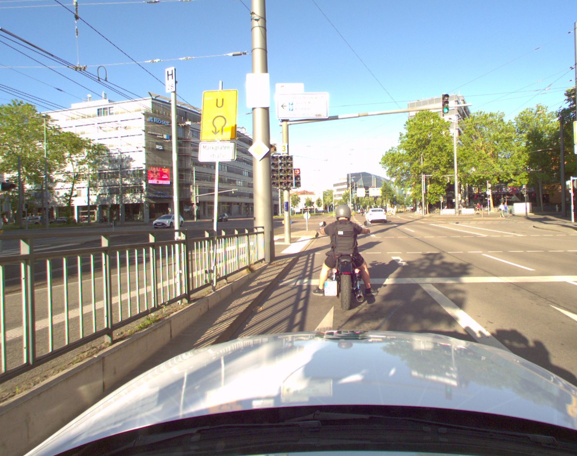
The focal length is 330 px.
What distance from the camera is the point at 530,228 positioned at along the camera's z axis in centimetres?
1976

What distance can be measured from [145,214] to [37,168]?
62.0 feet

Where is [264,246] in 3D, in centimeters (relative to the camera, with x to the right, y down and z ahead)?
(-55, 46, 882)

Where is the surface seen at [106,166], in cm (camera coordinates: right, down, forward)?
(-3647, -1271, 7299)

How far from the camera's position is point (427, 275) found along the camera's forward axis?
7.03 m

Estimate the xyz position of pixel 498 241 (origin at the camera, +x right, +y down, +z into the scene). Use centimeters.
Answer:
(923, 61, 1307)

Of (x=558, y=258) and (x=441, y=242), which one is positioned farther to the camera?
(x=441, y=242)

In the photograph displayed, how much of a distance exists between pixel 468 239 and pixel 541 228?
9.70 m

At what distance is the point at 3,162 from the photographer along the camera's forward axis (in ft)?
184

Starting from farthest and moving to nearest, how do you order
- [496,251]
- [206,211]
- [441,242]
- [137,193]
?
[206,211]
[137,193]
[441,242]
[496,251]

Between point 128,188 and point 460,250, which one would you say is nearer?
point 460,250

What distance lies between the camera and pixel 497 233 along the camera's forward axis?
645 inches

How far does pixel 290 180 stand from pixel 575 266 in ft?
33.4

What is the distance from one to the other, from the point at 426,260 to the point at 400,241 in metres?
5.21

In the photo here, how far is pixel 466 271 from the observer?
7.18m

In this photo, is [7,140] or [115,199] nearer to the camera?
[7,140]

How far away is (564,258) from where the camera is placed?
8237 millimetres

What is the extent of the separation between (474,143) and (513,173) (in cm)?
985

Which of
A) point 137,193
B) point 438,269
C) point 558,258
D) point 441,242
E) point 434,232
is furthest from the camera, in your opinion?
point 137,193

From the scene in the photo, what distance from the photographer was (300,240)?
1564cm

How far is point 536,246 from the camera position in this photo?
10932mm

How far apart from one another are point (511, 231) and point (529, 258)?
1048 centimetres

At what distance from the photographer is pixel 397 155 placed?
57.8 meters
